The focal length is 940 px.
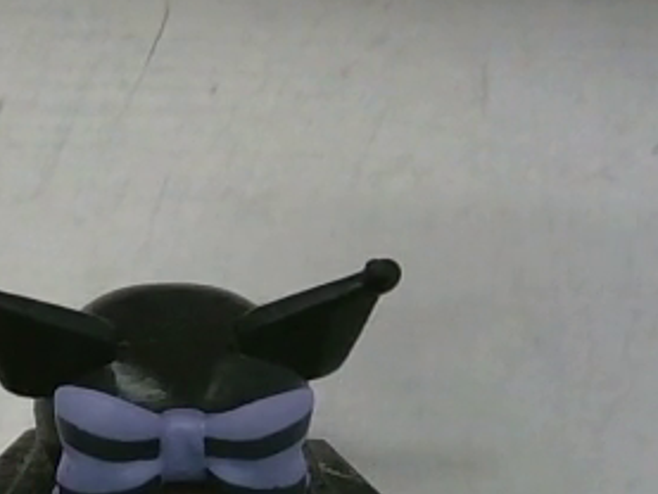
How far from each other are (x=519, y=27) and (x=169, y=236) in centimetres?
8.5

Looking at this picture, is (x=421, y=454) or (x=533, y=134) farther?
(x=533, y=134)

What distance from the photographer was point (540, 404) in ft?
0.569

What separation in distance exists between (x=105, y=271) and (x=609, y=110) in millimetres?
105

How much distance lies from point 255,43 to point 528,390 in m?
0.088

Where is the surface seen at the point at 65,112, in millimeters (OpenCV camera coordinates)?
(-54, -28, 188)

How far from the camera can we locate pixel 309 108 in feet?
0.632

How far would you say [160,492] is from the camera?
4.16 inches

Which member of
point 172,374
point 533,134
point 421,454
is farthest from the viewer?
point 533,134

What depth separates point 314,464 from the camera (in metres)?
0.130

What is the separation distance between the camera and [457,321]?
0.178 metres

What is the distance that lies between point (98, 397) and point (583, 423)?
102 mm

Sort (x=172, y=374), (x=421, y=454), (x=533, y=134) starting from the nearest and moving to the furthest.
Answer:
(x=172, y=374)
(x=421, y=454)
(x=533, y=134)

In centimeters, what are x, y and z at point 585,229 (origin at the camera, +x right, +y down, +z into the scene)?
(4.8, -0.3, 18.8)

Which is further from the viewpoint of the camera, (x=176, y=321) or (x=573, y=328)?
(x=573, y=328)

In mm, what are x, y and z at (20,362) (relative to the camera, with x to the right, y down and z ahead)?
(-36, 14, 106)

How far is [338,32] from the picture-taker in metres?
0.200

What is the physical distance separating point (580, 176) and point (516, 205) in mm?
14

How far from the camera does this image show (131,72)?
19.2cm

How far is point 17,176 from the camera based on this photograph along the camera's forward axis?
0.594 ft

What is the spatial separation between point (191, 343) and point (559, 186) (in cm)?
10.4

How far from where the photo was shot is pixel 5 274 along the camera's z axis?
173mm
